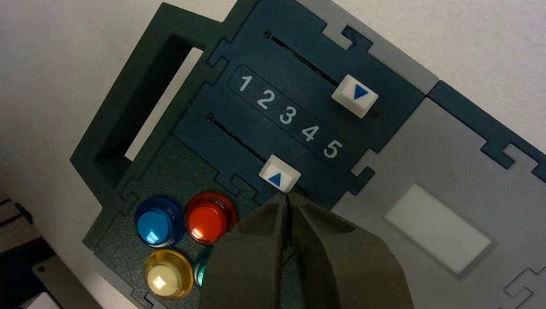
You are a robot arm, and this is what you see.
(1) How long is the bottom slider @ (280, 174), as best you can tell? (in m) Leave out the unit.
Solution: 0.019
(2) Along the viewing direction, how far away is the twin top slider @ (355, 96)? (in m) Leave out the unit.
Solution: 0.127
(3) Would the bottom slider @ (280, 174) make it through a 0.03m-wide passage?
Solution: yes
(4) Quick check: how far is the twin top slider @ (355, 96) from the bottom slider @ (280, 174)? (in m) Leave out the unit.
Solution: 0.053
